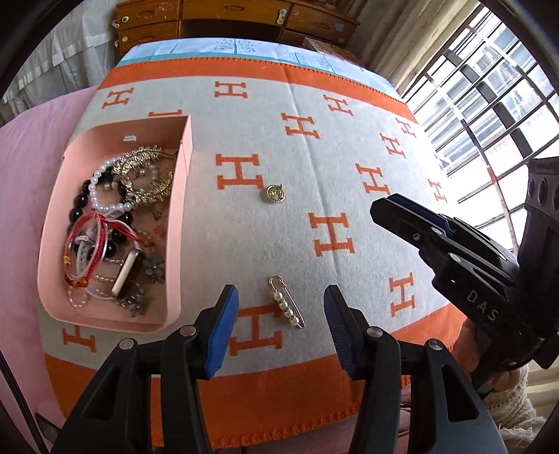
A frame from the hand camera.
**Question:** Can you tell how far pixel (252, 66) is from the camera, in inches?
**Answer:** approx. 11.0 in

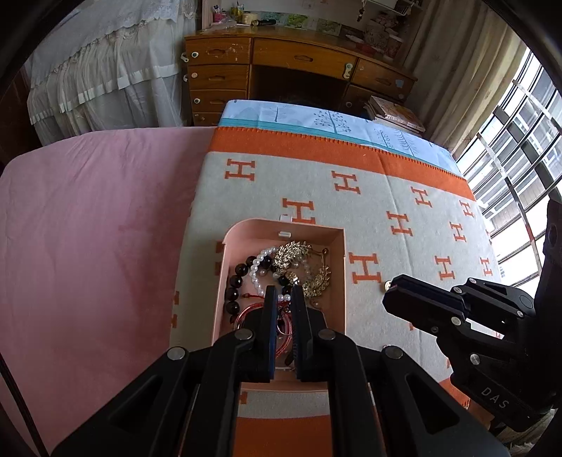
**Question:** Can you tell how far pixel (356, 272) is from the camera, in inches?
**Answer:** approx. 10.7 in

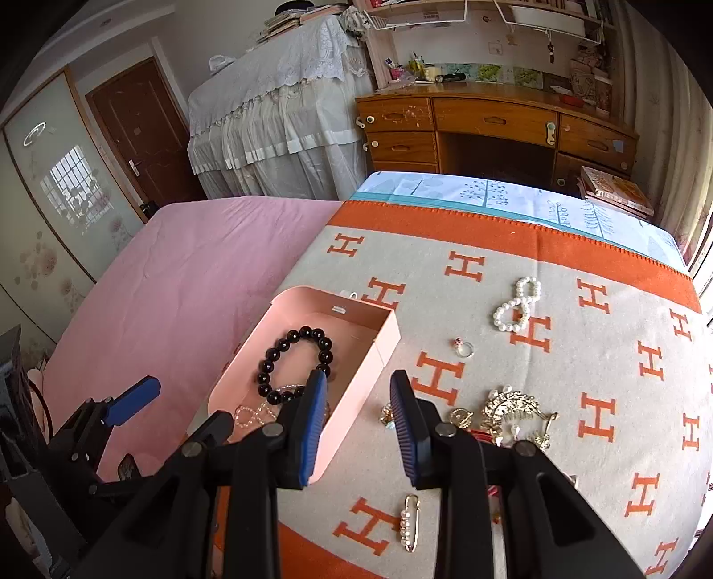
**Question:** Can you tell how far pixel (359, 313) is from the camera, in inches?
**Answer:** approx. 10.7 in

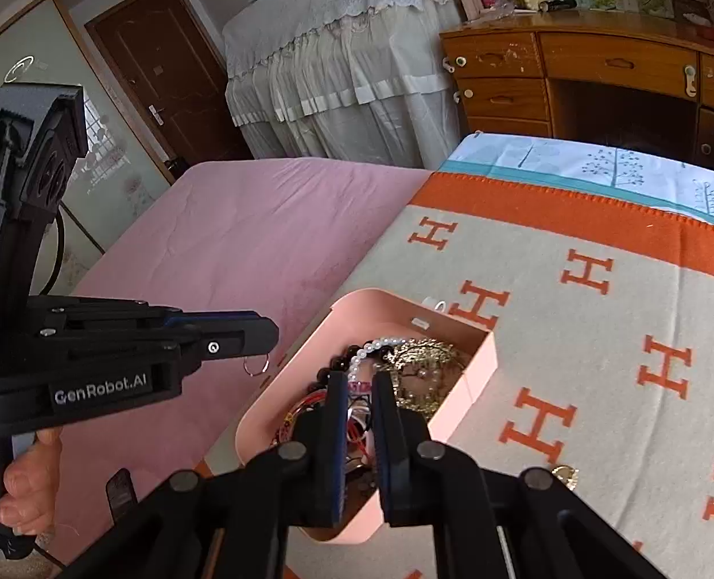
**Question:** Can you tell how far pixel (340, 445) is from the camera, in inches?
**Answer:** approx. 3.4 in

